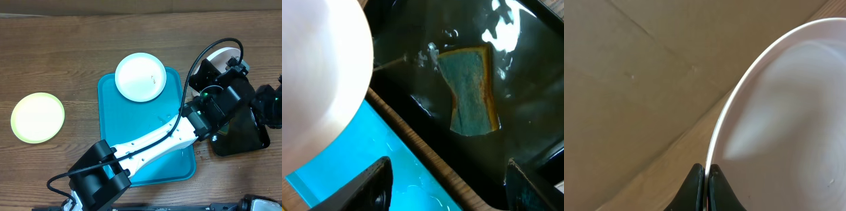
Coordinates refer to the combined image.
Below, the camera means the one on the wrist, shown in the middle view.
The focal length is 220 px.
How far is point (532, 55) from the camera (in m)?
0.222
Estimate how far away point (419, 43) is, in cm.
26.4
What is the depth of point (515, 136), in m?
0.252
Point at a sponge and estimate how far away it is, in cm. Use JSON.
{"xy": [470, 90], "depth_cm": 23.5}
